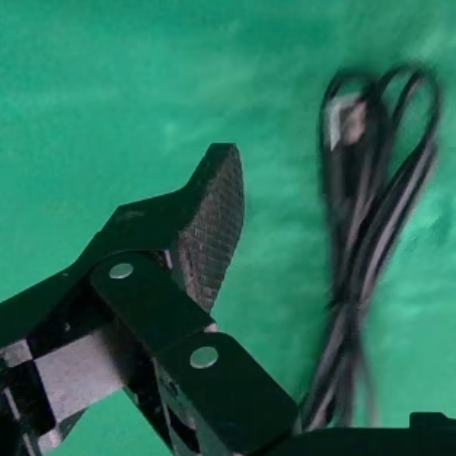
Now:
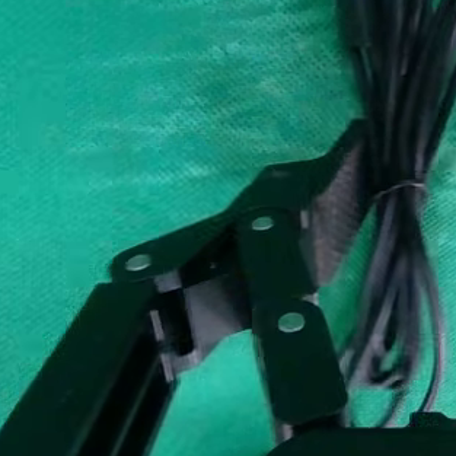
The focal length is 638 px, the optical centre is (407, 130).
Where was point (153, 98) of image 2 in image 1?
hidden
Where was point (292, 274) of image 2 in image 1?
on the gripper
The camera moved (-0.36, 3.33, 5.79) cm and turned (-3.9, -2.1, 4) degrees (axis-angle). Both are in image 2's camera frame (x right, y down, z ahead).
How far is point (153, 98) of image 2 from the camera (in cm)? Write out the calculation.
Same point in image 1: hidden, so can't triangulate
Depth ≈ 16.6 cm
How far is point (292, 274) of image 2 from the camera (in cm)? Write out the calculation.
Same point in image 1: it moves with the camera, so can't triangulate
Depth ≈ 10.3 cm
